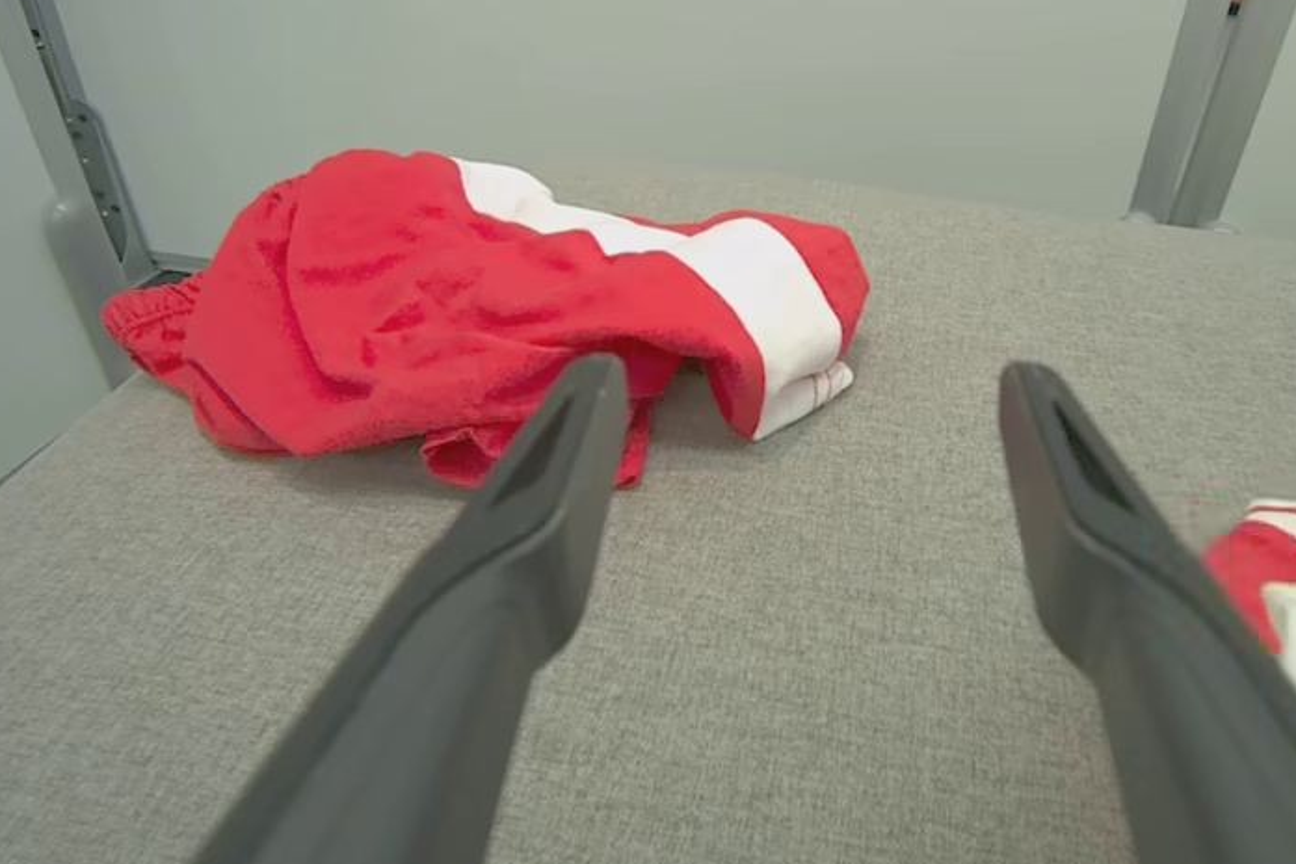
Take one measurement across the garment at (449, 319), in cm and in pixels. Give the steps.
Real span ~ 23.0 cm
Edges: (189, 278), (848, 383)
Span in pixels = sqrt((848 - 189)**2 + (383 - 278)**2) = 667 px
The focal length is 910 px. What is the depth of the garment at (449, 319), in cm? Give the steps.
Depth = focal length * real span / span in pixels = 910 * 23.0 / 667 = 31.4 cm
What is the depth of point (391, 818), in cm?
6.1
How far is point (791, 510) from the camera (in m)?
0.26
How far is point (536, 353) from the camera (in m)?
0.25
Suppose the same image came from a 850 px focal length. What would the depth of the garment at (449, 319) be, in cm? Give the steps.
Depth = focal length * real span / span in pixels = 850 * 23.0 / 667 = 29.3 cm
